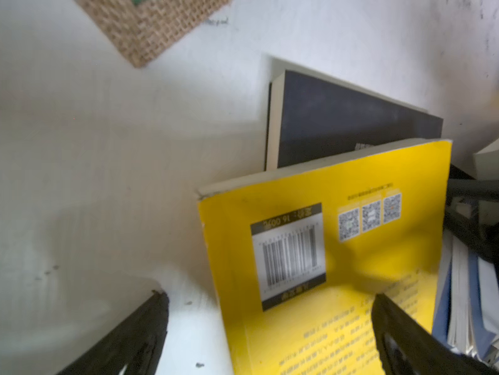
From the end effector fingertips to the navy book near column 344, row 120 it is 9.6 centimeters.
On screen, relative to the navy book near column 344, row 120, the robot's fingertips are lower.
